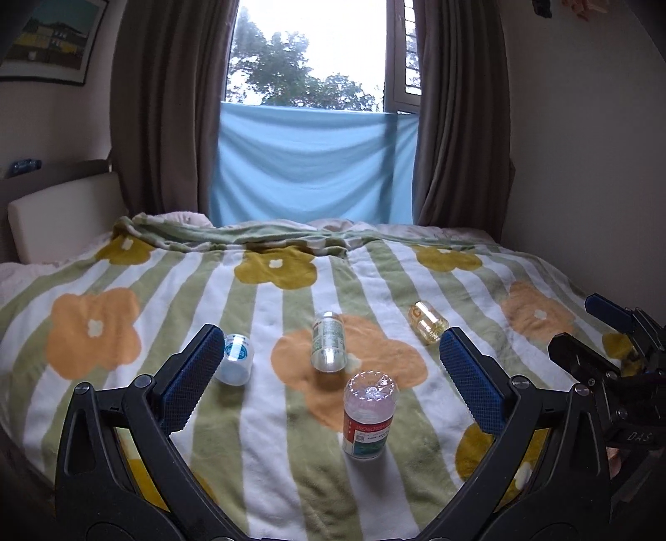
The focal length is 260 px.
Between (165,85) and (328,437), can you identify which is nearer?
(328,437)

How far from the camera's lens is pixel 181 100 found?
79.2cm

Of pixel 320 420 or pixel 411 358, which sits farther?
pixel 411 358

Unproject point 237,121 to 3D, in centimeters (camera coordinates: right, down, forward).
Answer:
(-46.4, -65.8, 106.6)

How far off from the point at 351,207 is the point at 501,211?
870 mm

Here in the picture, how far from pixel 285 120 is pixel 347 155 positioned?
1.194 feet

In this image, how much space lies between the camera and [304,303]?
600mm

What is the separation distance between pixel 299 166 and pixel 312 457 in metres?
1.200

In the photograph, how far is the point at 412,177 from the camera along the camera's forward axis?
1.300 m

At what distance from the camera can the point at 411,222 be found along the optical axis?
137.3 cm

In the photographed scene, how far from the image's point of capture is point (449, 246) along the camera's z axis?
93.0 centimetres

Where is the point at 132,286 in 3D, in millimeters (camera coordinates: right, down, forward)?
(-498, 74, 493)

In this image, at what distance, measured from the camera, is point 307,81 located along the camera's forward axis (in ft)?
3.616

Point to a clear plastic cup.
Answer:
[369, 416]

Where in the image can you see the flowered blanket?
(125, 374)

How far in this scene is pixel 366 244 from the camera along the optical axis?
874 millimetres

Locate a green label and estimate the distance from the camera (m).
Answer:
(329, 342), 0.408 m

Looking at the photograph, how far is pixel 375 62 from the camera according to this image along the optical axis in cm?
111.4

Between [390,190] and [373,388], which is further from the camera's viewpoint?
[390,190]

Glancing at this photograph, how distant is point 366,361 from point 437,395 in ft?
0.480
